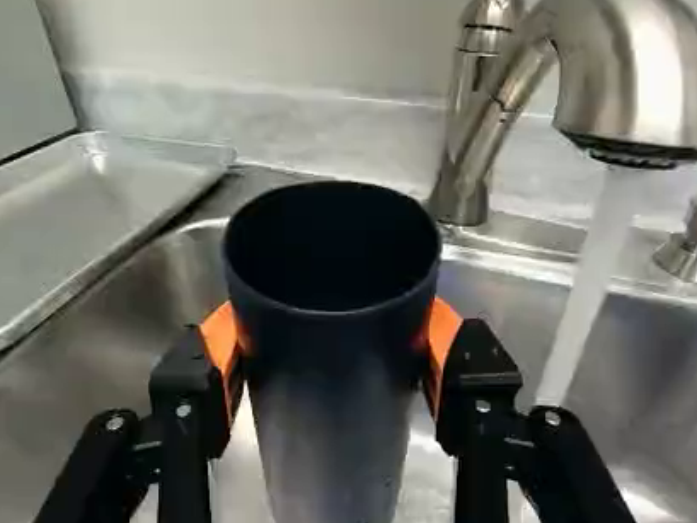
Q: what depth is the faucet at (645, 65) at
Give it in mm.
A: Depth: 121 millimeters.
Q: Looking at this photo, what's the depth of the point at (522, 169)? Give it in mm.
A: Somewhere near 423 millimeters.
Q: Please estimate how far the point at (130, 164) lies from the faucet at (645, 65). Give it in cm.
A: My estimate is 52.2 centimeters.
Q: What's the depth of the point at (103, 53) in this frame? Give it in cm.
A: Approximately 49.6 centimeters.
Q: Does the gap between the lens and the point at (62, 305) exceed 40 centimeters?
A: No
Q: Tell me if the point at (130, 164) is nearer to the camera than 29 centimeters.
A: No
